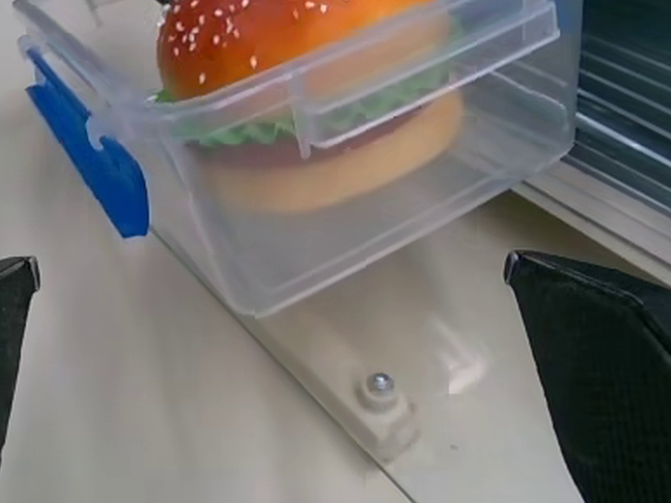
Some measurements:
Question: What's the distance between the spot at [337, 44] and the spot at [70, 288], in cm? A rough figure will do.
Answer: ~18 cm

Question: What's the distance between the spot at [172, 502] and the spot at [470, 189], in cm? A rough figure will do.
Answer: ~14 cm

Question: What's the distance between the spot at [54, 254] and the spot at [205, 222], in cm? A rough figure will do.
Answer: ~16 cm

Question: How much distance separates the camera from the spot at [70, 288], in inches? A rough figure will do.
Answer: Its depth is about 11 in.

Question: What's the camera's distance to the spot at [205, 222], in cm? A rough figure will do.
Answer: Depth: 18 cm.

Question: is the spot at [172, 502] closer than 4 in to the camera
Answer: no

